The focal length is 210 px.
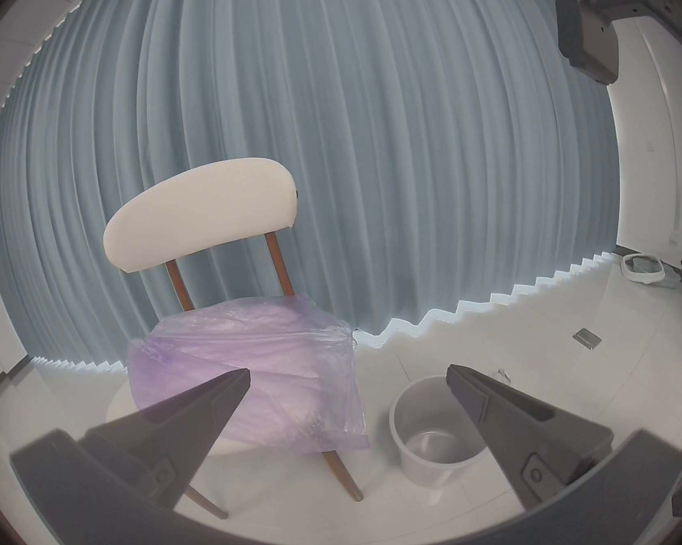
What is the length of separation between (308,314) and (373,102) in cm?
78.2

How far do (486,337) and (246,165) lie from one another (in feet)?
3.71

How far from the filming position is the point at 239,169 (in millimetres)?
417

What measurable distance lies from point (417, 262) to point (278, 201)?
673mm

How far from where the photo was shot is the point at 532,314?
0.87 meters

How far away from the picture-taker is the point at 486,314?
100.1 centimetres

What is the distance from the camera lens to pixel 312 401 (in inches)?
8.75

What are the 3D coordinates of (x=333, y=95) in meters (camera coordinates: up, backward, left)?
(0.649, -0.632, 0.031)

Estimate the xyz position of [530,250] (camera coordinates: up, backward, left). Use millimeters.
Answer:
(121, -971, -1110)

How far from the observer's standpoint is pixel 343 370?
10.66 inches

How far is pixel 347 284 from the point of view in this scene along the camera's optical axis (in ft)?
3.18

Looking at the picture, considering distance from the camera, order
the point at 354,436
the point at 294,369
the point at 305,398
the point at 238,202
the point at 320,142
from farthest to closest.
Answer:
the point at 320,142 > the point at 238,202 > the point at 294,369 > the point at 305,398 > the point at 354,436

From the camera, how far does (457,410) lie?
472mm

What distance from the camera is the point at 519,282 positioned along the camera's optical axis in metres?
1.05

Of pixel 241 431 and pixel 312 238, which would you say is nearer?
pixel 241 431

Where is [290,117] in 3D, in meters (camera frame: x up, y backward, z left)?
(0.561, -0.646, 0.186)

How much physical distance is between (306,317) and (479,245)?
37.32 inches

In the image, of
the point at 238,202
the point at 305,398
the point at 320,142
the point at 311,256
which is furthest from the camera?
the point at 311,256

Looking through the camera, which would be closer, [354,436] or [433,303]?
[354,436]

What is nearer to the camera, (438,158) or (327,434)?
(327,434)

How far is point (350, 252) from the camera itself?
911 millimetres

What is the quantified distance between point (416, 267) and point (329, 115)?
717 mm

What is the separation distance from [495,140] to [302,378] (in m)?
1.18
